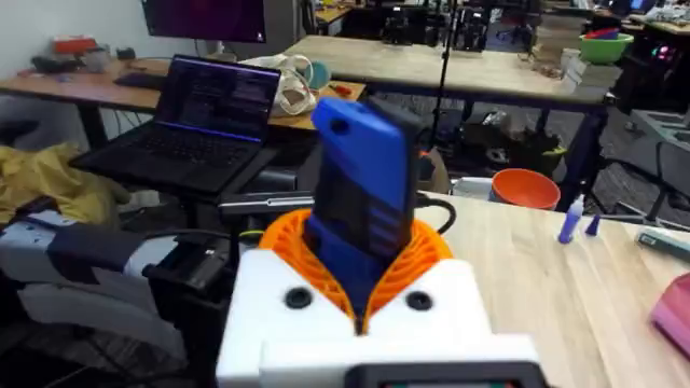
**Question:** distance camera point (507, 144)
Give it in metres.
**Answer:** about 2.42m

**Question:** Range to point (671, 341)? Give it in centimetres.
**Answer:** about 57cm

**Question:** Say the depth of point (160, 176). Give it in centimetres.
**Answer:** about 81cm

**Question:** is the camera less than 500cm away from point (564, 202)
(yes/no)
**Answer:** yes

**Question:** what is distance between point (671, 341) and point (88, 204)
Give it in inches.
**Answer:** about 64in

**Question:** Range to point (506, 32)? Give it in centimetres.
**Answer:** about 460cm

